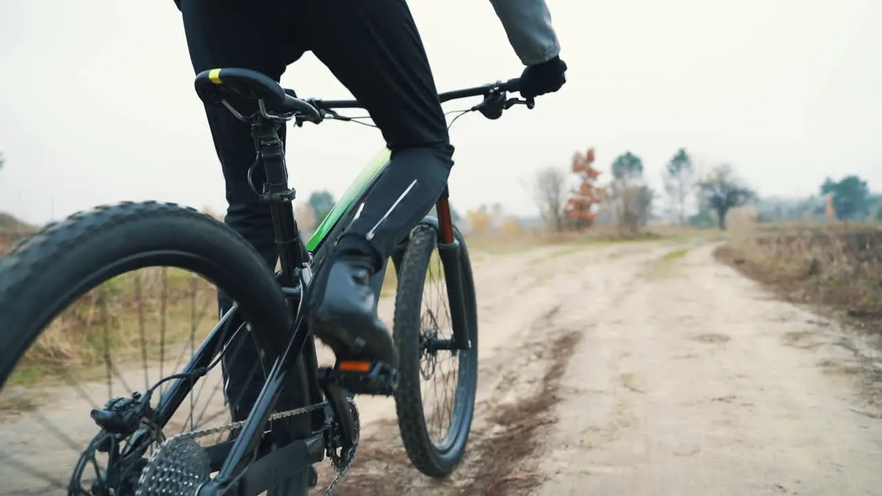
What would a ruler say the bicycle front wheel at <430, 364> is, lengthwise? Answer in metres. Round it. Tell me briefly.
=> I'd say 0.7 meters.
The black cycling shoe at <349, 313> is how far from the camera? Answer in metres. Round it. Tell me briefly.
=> The camera is 1.6 meters from the black cycling shoe at <349, 313>.
